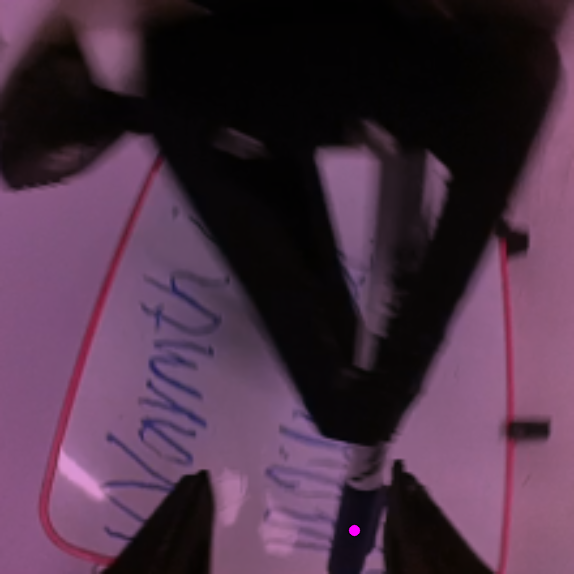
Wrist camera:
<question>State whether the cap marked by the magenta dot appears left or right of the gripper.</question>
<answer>Right, no doubt.</answer>
